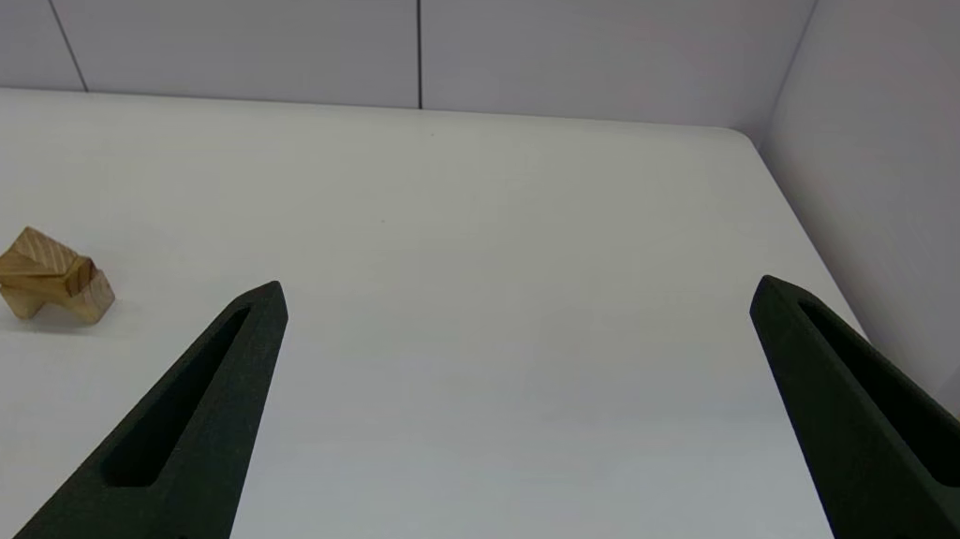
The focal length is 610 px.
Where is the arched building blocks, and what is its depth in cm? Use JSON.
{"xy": [68, 302], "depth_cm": 41.5}
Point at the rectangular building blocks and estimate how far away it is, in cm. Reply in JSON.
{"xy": [43, 273], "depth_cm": 40.6}
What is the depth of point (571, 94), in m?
0.67
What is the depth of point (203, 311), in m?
0.45
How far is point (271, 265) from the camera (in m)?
0.49
